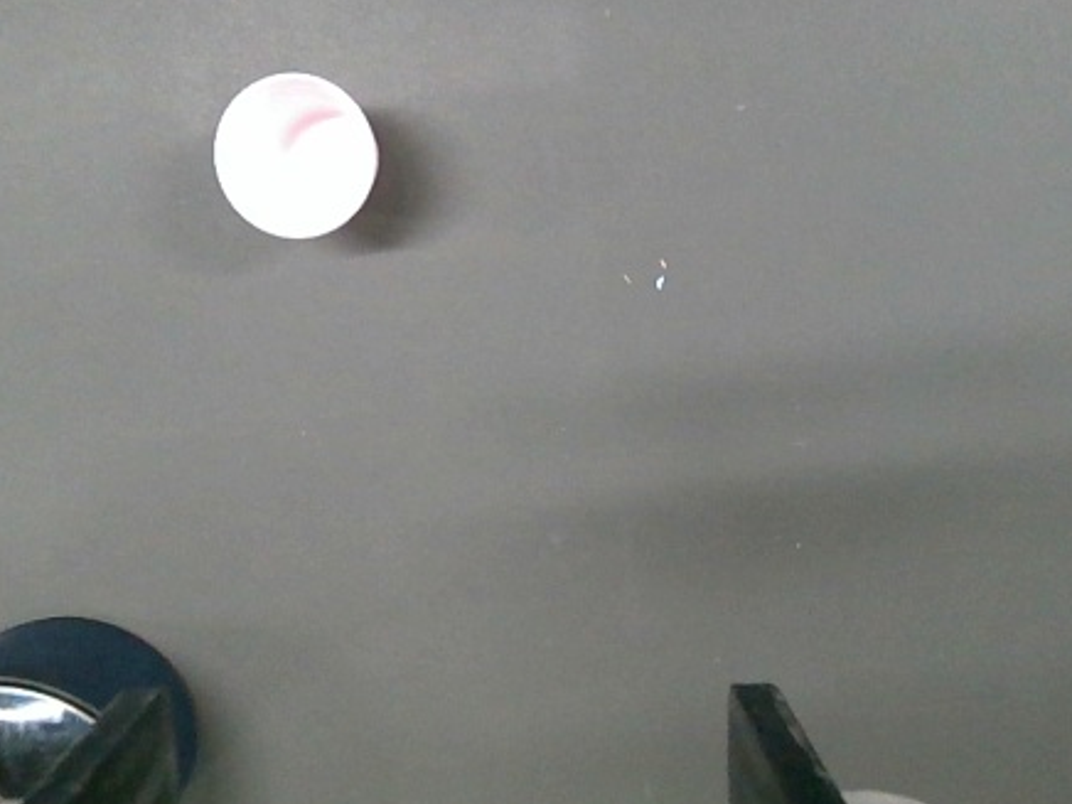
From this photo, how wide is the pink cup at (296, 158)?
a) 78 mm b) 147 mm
a)
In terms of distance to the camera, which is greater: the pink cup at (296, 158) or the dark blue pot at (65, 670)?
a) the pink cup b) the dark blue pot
b)
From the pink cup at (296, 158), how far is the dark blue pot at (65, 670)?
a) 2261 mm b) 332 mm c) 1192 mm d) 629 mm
b)
